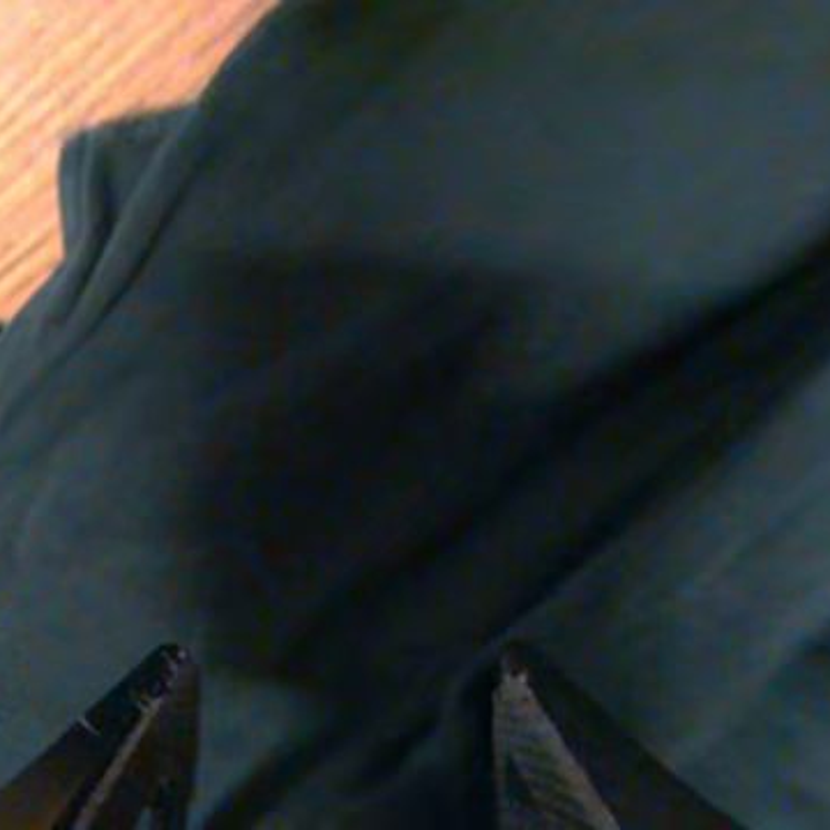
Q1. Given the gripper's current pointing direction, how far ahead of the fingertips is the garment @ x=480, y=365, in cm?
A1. 5.3 cm.

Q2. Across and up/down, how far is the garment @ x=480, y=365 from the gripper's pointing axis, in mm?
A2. Right 27 mm / up 22 mm.

